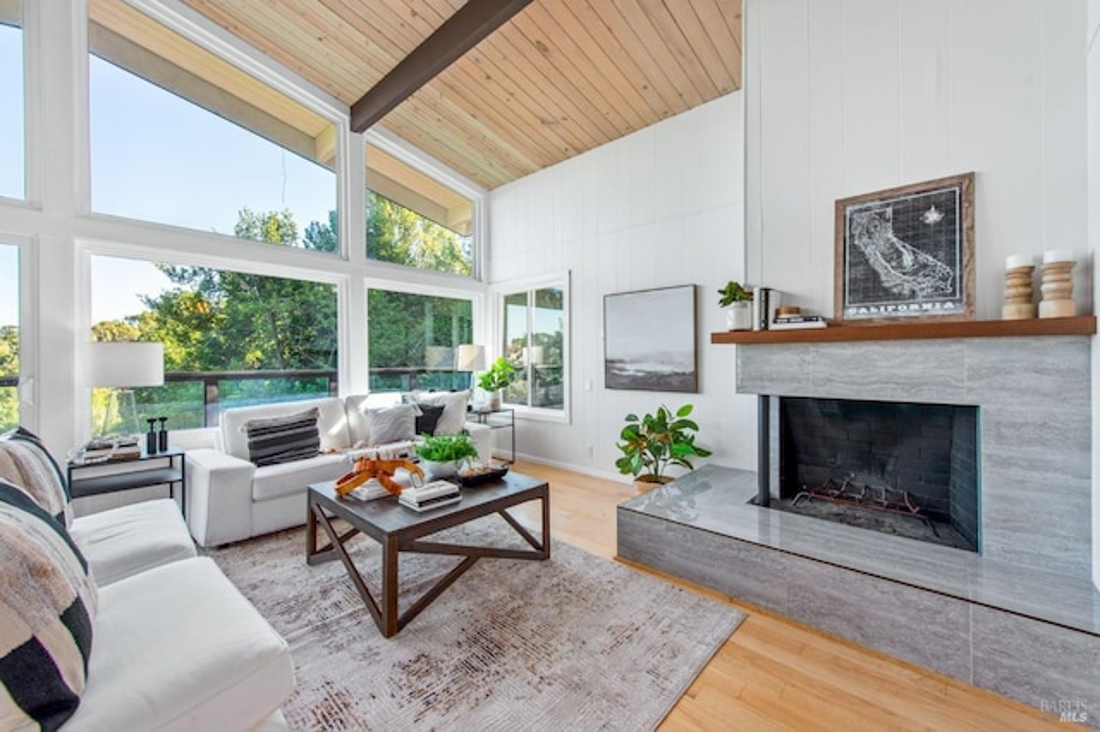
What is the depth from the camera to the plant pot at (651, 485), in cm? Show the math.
Opposite edges: (636, 488), (672, 477)
Actual size across the view ≈ 30.3 cm
Size in the image = √((672 − 636)² + (488 − 477)²) = 38 px
Focal length ≈ 450 px
Distance = focal length × actual size / size in the image = 450 × 30.3 / 38 = 358.8 cm
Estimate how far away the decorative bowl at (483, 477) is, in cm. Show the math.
Opposite edges: (458, 480), (509, 469)
Actual size across the view ≈ 30.2 cm
Size in the image = √((509 − 458)² + (480 − 469)²) = 52 px
Distance = focal length × actual size / size in the image = 450 × 30.2 / 52 = 261.3 cm
